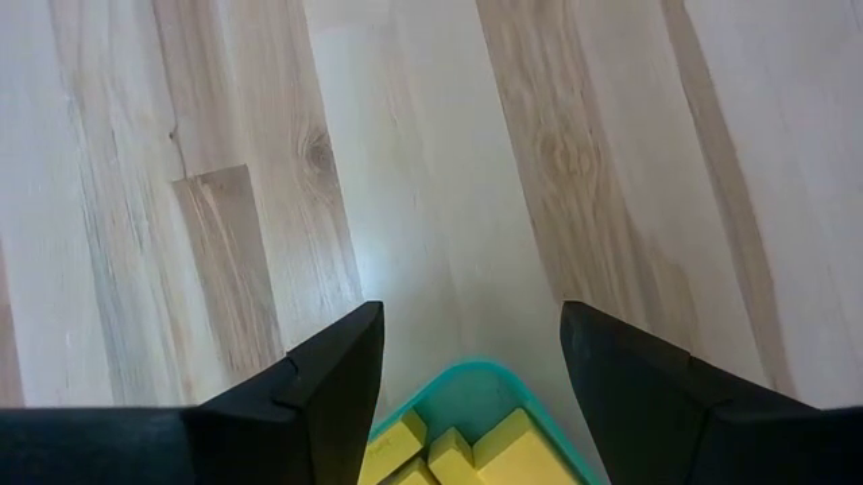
Prompt: Which one, up or down in the camera frame, makes the tool point straight at the green tray @ 475,388?
Response: Down.

Prompt: In the approach direction, what's the distance between the fingertips and the green tray @ 475,388?
Response: 7.5 cm.

